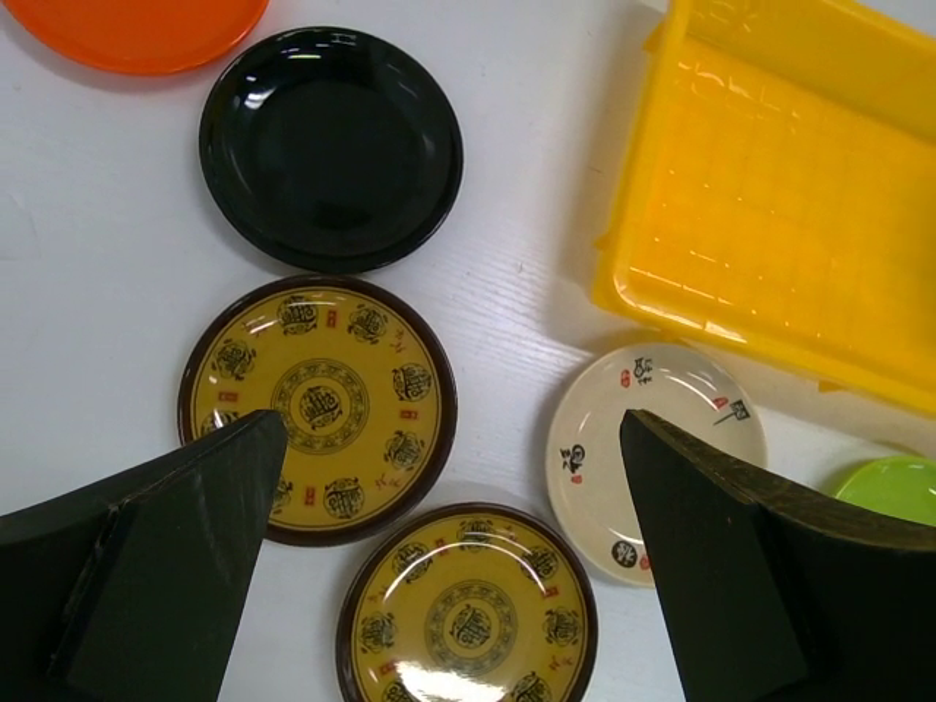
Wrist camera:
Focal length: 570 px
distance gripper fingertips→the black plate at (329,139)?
~25.7cm
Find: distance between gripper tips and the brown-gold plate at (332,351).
~20.1cm
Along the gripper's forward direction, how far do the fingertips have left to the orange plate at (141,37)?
~26.9cm
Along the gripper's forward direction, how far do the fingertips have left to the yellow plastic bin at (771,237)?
~23.7cm
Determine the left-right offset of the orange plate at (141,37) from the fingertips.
18.4cm left
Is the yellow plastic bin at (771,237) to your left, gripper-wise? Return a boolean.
false
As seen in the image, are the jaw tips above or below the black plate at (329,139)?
below
